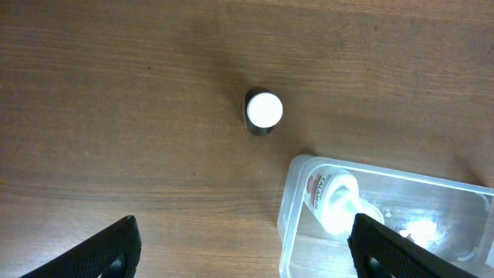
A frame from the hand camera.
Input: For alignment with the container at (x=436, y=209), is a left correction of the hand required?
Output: No
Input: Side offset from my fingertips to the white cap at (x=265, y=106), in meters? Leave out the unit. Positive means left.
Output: -0.015
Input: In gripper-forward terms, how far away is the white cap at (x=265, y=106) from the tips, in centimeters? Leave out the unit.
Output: 13.5
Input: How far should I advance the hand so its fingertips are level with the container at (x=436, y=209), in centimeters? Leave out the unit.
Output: 20.0
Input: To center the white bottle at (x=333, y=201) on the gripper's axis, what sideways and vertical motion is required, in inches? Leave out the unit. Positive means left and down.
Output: (-3.1, 3.2)
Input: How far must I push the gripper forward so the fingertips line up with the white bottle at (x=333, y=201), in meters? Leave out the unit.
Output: 0.111
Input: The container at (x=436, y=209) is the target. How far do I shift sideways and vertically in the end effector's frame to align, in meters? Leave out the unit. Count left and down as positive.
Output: (-0.266, 0.170)
